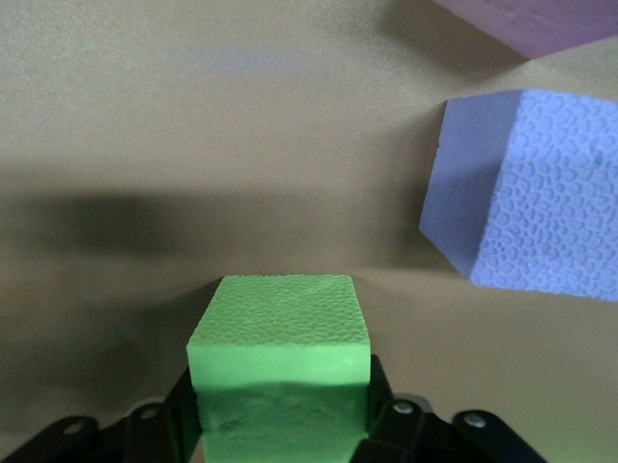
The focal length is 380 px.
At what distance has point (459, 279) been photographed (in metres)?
0.18

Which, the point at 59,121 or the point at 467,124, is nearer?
the point at 467,124

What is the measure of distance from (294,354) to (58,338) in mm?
135

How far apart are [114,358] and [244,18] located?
169mm

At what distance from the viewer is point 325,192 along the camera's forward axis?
6.46 inches

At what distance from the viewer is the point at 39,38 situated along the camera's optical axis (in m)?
0.15

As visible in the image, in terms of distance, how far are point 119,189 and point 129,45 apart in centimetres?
5.9

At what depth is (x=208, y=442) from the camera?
130mm

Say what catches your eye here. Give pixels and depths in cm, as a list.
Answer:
- green block (278, 362): 12.1 cm

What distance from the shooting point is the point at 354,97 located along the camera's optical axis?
0.15 m

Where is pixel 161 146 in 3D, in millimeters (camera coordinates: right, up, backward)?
(-64, 37, -158)

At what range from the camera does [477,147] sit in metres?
0.12

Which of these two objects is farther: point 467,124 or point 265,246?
point 265,246

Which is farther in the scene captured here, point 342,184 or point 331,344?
point 342,184

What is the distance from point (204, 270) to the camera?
6.82 inches

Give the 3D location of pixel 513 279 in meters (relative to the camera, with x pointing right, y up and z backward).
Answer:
(0.061, -0.014, -0.113)

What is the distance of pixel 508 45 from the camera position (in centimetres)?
14.8

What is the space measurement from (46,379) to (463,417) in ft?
0.65
